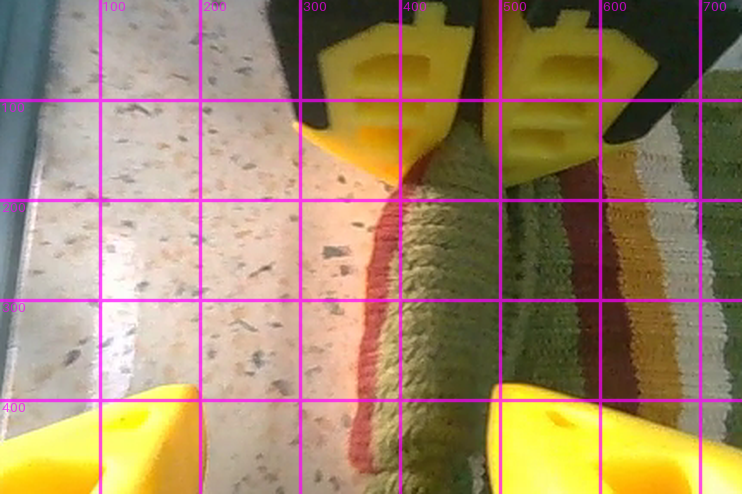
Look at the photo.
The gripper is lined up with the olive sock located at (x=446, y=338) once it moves 1.6 cm to the right and 0.2 cm up.
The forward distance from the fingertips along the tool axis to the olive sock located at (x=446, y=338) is 1.5 cm.
